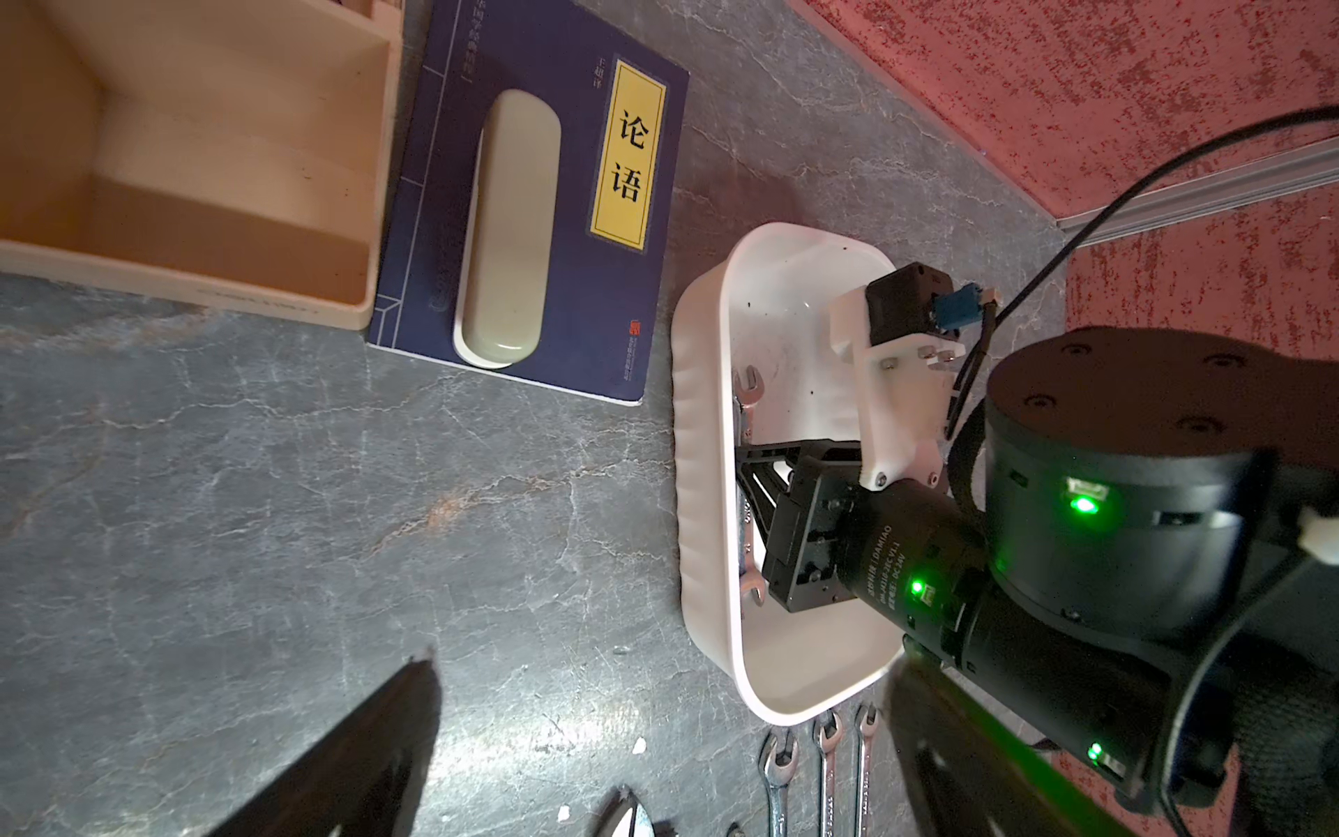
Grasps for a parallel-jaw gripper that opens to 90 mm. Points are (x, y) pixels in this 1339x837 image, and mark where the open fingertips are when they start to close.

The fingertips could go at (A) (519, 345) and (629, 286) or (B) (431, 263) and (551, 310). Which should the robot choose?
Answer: B

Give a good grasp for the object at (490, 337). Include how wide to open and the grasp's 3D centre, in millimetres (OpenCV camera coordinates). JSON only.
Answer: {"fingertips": [[446, 225], [552, 254]], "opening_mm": 47, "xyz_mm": [-74, -74, 214]}

